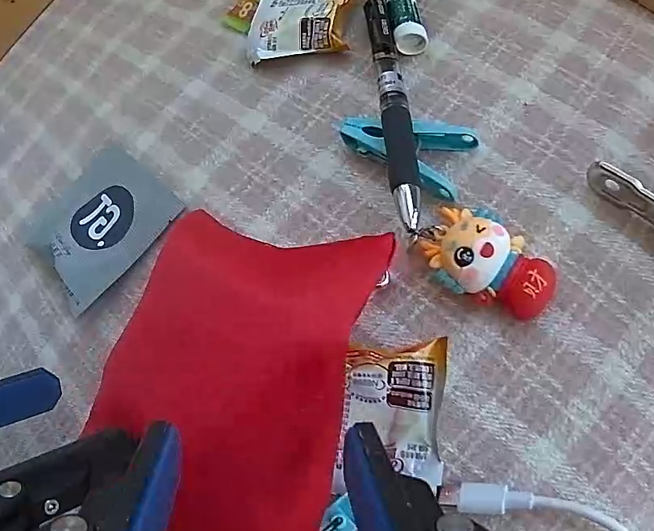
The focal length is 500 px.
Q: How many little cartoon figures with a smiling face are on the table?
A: There is one little cartoon figure.
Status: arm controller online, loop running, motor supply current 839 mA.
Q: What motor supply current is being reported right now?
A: 839 mA
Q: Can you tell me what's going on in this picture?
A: A gripper is reaching over a plaid tablecloth scattered with small items, including a red piece of cloth, a black pen, a few small packets and a white cable.
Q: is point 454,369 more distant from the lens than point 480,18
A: No.
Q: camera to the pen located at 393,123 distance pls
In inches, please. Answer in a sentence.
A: The z-distance from the camera to the pen located at 393,123 is 7.1 inches.
